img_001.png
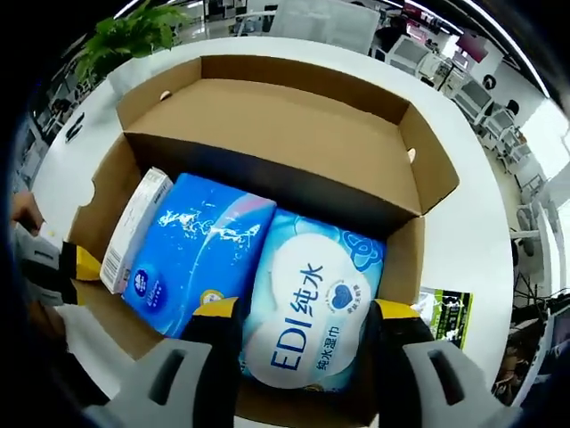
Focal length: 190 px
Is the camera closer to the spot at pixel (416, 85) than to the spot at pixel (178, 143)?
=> No.
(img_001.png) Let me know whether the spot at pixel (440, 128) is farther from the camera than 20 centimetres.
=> Yes.
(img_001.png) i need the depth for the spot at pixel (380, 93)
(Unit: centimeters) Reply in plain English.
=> Seen from the camera, the spot at pixel (380, 93) lies at a depth of 17.4 centimetres.
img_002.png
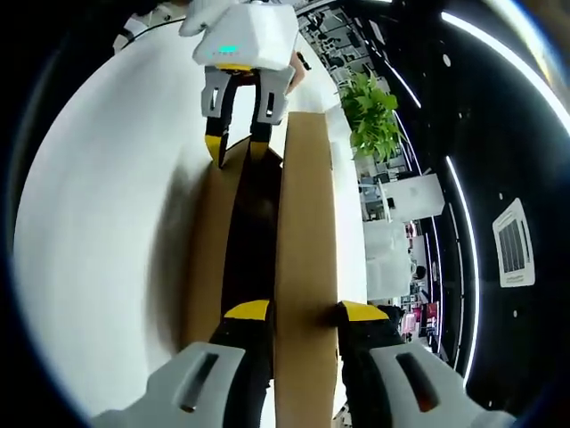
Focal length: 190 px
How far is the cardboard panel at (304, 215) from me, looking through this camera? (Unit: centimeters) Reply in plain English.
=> Relative to the camera, the cardboard panel at (304, 215) sits at a depth of 14.1 centimetres.
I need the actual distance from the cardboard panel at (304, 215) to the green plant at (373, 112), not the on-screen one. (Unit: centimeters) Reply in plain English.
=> In the real scene, the cardboard panel at (304, 215) and the green plant at (373, 112) are separated by 59.9 centimetres, point to point.
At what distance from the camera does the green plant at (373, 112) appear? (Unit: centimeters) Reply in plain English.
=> The range from the camera to the green plant at (373, 112) is 54.2 centimetres.
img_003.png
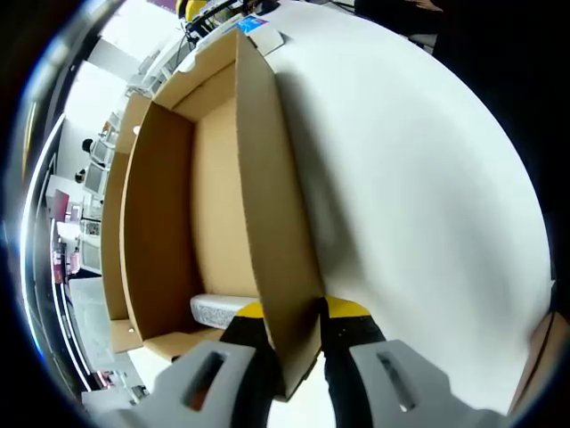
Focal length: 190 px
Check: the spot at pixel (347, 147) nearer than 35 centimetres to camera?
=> Yes.
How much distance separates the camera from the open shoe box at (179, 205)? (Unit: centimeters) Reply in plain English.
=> Relative to the camera, the open shoe box at (179, 205) sits at a depth of 19.8 centimetres.
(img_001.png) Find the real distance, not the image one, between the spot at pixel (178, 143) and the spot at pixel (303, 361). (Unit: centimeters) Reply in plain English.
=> distance from the spot at pixel (178, 143) to the spot at pixel (303, 361) is roughly 18.1 centimetres
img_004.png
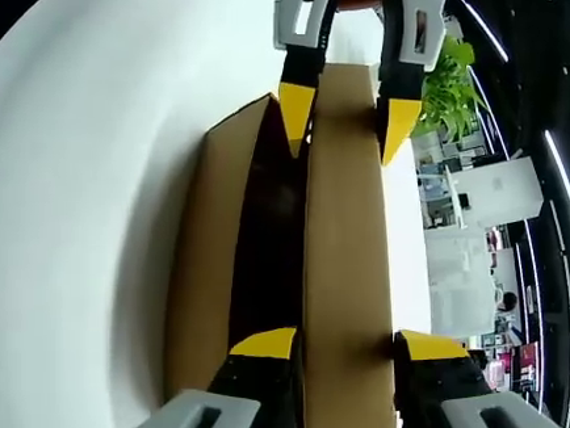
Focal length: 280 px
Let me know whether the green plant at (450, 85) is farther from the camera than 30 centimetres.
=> Yes.
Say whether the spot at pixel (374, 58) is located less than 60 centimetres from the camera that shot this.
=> No.
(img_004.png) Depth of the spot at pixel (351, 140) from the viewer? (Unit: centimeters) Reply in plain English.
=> The depth at the spot at pixel (351, 140) is 15.7 centimetres.
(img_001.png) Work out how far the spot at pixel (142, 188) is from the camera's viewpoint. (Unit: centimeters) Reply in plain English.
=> The range from the camera to the spot at pixel (142, 188) is 12.4 centimetres.
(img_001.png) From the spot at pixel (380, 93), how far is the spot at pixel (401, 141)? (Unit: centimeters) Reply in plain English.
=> The spot at pixel (380, 93) and the spot at pixel (401, 141) sit about 6.8 centimetres from each other.
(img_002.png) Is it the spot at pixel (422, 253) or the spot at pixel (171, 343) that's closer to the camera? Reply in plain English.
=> Out of the spot at pixel (422, 253) and the spot at pixel (171, 343), closest to the camera is the spot at pixel (171, 343).
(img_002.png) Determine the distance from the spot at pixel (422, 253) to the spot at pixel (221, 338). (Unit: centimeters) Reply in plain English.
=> The straight-line distance between the spot at pixel (422, 253) and the spot at pixel (221, 338) is 563.0 centimetres.
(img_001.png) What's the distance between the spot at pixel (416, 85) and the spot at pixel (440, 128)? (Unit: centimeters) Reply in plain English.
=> The direct distance between the spot at pixel (416, 85) and the spot at pixel (440, 128) works out to 27.0 centimetres.
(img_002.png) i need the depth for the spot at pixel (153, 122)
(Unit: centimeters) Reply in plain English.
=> The estimated depth of the spot at pixel (153, 122) from the camera is 17.2 centimetres.
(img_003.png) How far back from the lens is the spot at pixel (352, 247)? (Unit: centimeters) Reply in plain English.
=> The spot at pixel (352, 247) sits 13.6 centimetres from the camera.
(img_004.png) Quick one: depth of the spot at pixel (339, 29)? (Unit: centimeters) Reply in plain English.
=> From the lens, the spot at pixel (339, 29) is about 67.1 centimetres away.
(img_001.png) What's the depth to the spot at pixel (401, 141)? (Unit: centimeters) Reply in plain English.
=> Looking through the camera, the spot at pixel (401, 141) is about 17.2 centimetres away.
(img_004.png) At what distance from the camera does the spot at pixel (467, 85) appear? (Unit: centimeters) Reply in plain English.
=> The z-distance from the camera to the spot at pixel (467, 85) is 52.6 centimetres.
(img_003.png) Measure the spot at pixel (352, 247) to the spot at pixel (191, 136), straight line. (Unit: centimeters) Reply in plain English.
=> Straight-line distance, the spot at pixel (352, 247) to the spot at pixel (191, 136): 26.4 centimetres.
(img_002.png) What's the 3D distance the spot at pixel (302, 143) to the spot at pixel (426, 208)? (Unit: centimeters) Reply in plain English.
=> A straight line from the spot at pixel (302, 143) to the spot at pixel (426, 208) would be 510.7 centimetres long.
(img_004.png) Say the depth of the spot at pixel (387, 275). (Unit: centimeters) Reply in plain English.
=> The spot at pixel (387, 275) is at a depth of 12.7 centimetres.
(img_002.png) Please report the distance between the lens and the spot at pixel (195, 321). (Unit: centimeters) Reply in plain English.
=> The spot at pixel (195, 321) is at a depth of 15.3 centimetres.
